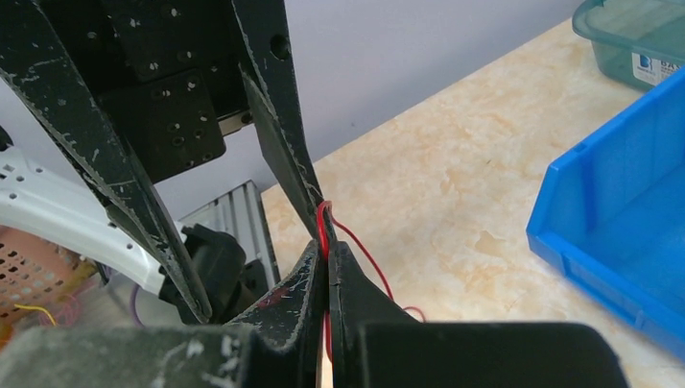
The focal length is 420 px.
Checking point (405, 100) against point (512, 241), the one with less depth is point (512, 241).
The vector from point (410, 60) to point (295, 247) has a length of 15.1 inches.
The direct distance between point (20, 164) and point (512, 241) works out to 19.6 inches.
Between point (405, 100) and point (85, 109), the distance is 26.7 inches.
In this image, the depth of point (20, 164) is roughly 15.2 inches.
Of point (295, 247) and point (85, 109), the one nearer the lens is point (85, 109).
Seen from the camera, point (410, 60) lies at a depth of 28.4 inches.
